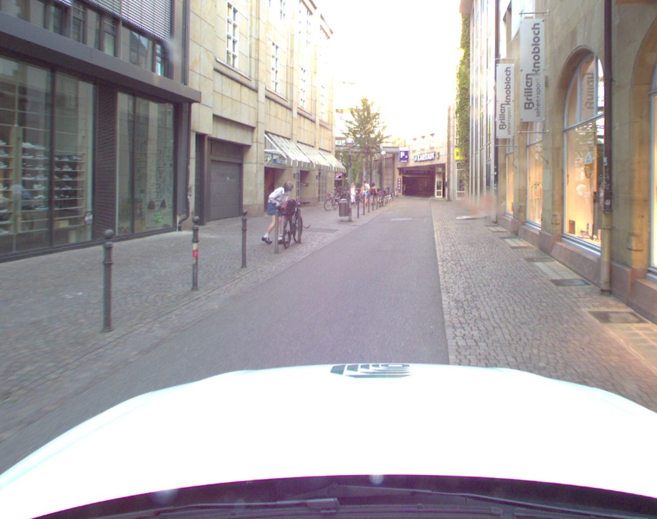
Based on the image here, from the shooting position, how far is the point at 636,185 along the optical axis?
554 cm

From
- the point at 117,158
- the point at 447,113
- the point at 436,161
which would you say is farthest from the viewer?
the point at 436,161

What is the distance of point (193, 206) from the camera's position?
15.8 meters

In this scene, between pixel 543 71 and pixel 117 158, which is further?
pixel 117 158

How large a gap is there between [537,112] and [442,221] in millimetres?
9326

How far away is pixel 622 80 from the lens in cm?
559

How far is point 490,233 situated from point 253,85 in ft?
40.0

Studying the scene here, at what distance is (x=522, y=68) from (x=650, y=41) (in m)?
4.87

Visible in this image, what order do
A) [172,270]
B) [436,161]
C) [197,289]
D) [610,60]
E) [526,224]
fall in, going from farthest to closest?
[436,161], [526,224], [172,270], [197,289], [610,60]

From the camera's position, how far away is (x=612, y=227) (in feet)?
20.3

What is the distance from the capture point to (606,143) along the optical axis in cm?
598

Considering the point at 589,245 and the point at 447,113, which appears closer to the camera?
the point at 589,245

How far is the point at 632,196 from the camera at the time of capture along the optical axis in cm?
558

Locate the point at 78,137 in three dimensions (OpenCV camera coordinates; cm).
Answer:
(-570, -281, 1124)

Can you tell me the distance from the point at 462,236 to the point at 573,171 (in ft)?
14.9

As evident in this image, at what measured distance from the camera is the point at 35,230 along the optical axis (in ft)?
32.8

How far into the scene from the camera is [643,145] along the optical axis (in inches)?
214

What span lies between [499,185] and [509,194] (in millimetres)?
686

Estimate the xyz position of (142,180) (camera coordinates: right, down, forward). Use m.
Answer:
(-5.62, -2.43, 14.97)

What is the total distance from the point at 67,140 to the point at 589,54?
36.3 feet

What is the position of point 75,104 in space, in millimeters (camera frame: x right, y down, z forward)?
(-5848, -3576, 11276)

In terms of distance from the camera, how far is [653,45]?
16.3 ft
